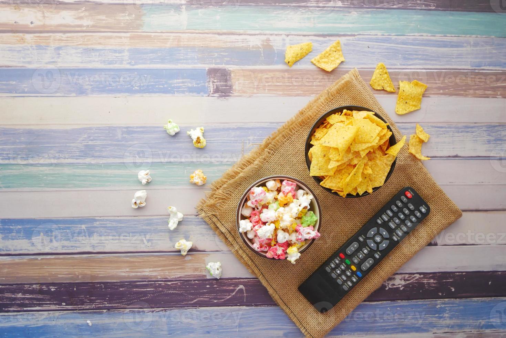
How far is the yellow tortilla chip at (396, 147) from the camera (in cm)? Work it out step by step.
Endpoints: (386, 153), (406, 136)
Physical size ~ 3.6 cm
Size in pixels = sqrt((406 - 386)**2 + (153 - 136)**2) = 26 px
Focal length ~ 690 px
Depth = focal length * physical size / size in pixels = 690 * 3.6 / 26 = 95.5 cm
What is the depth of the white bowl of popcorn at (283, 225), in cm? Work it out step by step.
Endpoints: (278, 176), (278, 259)
Physical size ~ 11.5 cm
Size in pixels = 259 - 176 = 83 px
Depth = focal length * physical size / size in pixels = 690 * 11.5 / 83 = 95.6 cm
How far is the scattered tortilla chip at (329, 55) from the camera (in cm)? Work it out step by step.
Endpoints: (311, 62), (340, 41)
Physical size ~ 5.2 cm
Size in pixels = sqrt((340 - 311)**2 + (62 - 41)**2) = 36 px
Depth = focal length * physical size / size in pixels = 690 * 5.2 / 36 = 99.7 cm
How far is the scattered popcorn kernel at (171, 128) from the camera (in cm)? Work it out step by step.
Endpoints: (167, 120), (179, 130)
Physical size ~ 2.3 cm
Size in pixels = sqrt((179 - 167)**2 + (130 - 120)**2) = 16 px
Depth = focal length * physical size / size in pixels = 690 * 2.3 / 16 = 99.2 cm
